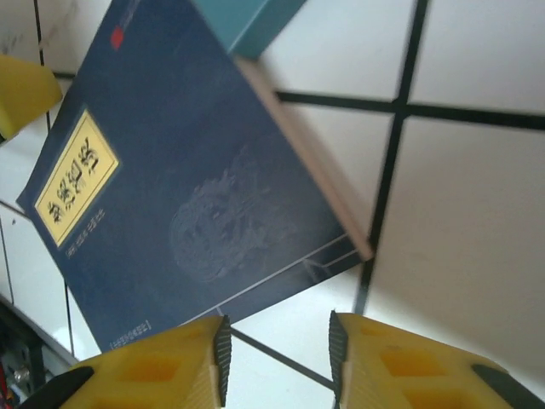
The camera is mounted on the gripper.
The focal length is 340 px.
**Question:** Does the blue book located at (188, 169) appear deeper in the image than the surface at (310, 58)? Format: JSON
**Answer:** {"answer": true}

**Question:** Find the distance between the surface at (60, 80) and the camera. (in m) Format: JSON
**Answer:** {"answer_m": 0.183}

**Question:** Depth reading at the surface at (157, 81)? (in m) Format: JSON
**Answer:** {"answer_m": 0.130}

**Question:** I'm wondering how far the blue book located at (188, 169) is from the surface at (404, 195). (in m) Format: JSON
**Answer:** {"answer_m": 0.080}

